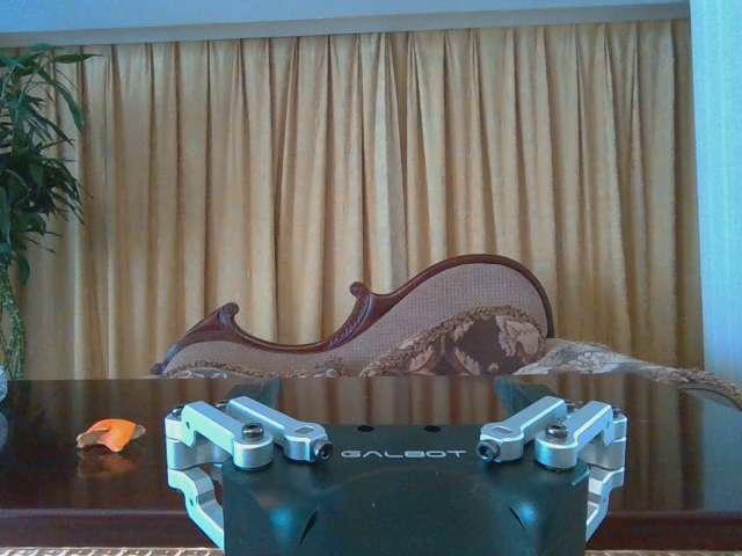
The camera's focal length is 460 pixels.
Any idea how wide the tiny orange scrap is? [m]
Measured across, the tiny orange scrap comes to 0.032 m.

